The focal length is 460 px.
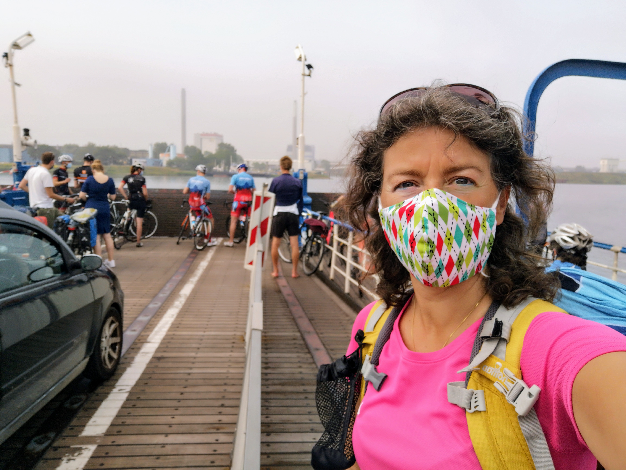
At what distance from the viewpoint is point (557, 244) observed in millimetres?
3594

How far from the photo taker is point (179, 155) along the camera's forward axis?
15141 mm

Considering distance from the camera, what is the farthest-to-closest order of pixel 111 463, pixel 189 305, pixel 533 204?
pixel 189 305 → pixel 111 463 → pixel 533 204

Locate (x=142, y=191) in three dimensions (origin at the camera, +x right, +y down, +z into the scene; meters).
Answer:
(-4.52, -1.16, 12.12)

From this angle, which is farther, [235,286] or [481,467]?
[235,286]

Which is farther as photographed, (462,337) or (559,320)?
(462,337)

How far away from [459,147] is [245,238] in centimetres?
1248

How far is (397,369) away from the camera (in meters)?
1.23

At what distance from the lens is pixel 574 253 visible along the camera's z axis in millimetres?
3572

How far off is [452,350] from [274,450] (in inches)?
97.4

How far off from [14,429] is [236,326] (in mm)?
3431

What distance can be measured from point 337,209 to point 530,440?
4.07 ft

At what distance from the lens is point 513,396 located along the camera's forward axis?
0.89 meters

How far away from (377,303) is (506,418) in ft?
2.14

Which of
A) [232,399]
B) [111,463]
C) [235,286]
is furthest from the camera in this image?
[235,286]

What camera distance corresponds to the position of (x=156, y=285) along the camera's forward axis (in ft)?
26.2

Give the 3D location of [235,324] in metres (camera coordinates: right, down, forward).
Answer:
(-1.03, 1.18, 6.06)

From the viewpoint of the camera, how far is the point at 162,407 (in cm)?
374

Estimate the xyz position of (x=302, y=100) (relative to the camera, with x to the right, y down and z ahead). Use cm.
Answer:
(-31, -414, 1408)

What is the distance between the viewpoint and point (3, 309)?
2510 mm

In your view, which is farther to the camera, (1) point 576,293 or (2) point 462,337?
(1) point 576,293

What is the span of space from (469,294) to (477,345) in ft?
0.76

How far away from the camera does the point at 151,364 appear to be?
461 centimetres
